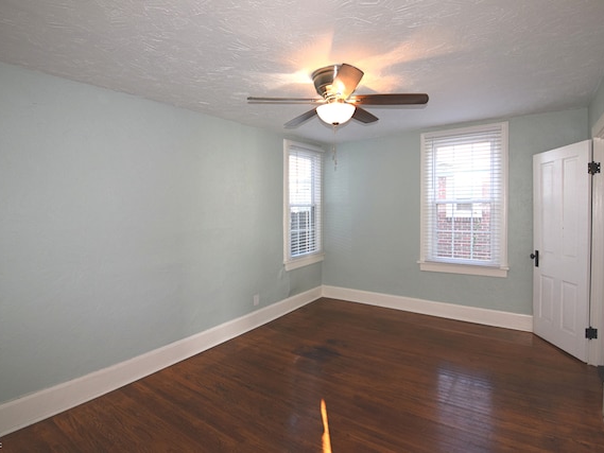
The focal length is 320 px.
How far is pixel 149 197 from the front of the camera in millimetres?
2879

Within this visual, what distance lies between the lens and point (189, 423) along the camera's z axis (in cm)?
219

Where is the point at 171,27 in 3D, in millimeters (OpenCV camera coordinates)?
(-698, -1070, 1737)

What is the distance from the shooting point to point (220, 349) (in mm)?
3344

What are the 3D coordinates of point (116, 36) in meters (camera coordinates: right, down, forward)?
(-1.04, -1.07, 1.83)

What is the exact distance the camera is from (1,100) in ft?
6.92

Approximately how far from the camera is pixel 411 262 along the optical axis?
436 cm

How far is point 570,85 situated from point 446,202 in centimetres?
174

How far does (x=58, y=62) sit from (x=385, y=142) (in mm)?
3636

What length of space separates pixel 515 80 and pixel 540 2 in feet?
3.59

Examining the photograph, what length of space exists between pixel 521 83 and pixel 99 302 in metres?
3.80

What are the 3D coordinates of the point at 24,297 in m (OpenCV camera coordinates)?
(-1.88, 0.48, 2.22)

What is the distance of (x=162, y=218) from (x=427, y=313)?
3.44m

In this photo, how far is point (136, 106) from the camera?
2.77m

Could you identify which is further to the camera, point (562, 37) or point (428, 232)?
point (428, 232)

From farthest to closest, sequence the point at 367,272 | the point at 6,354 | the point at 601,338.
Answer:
the point at 367,272 > the point at 601,338 > the point at 6,354

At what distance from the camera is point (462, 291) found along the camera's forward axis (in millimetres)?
4006

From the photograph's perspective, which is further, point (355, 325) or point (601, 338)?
point (355, 325)

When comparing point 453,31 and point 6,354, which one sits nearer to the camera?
point 453,31

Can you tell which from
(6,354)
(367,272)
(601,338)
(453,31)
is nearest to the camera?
(453,31)

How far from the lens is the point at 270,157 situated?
4.10 m

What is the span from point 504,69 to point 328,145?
2965 mm

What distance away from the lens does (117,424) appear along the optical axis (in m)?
2.20
